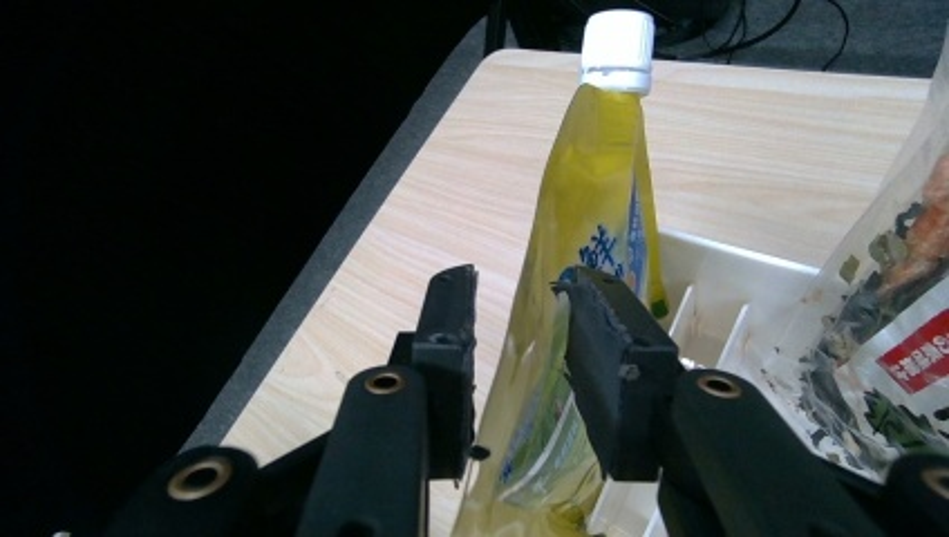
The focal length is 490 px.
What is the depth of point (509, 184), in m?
0.402
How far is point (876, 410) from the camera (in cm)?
17.2
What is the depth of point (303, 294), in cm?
135.4
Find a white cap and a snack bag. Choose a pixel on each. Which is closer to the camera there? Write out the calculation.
White cap: at (621, 27), depth: about 9.9 cm
Snack bag: at (856, 370), depth: about 17.3 cm
Comparison: 9.9 < 17.3
Closer: white cap
